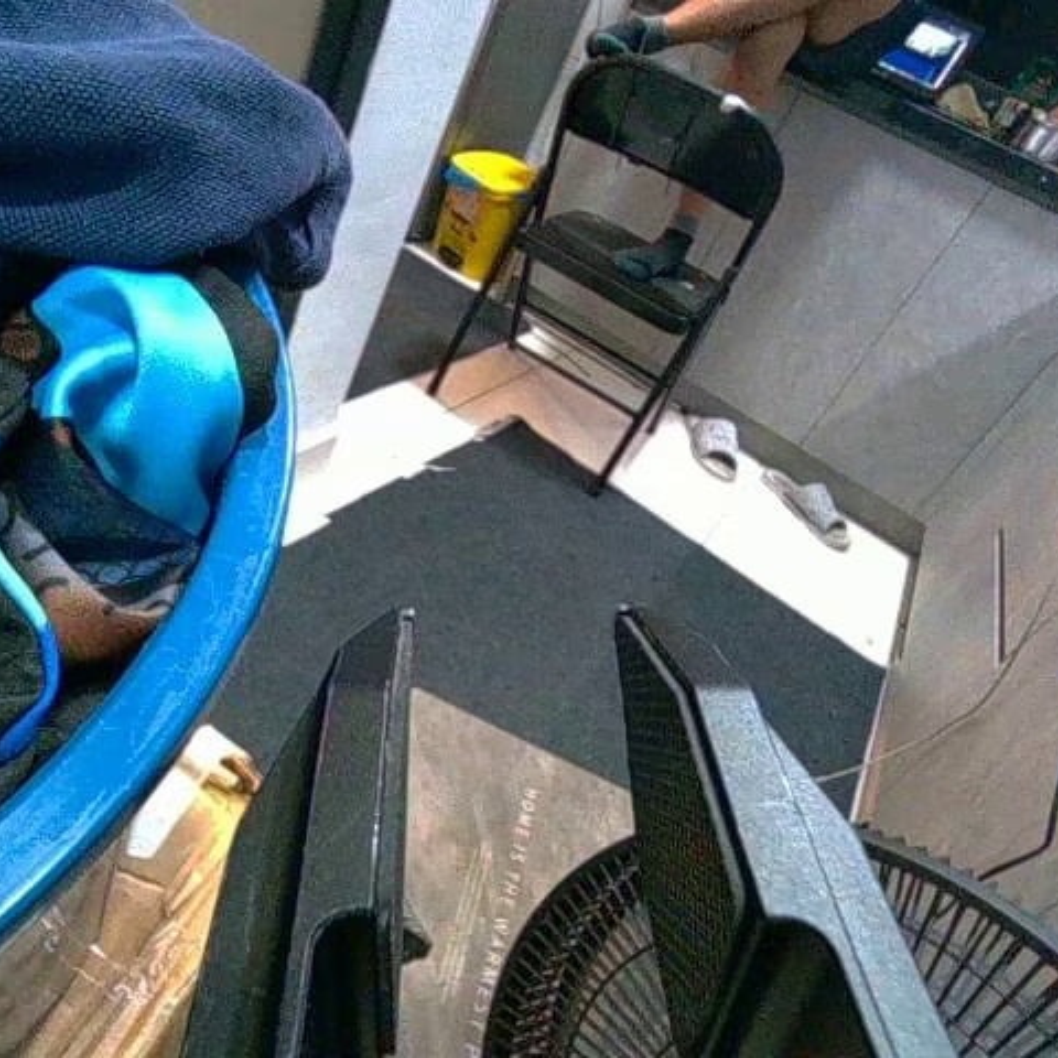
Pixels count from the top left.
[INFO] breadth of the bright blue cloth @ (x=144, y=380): 4.5 centimeters
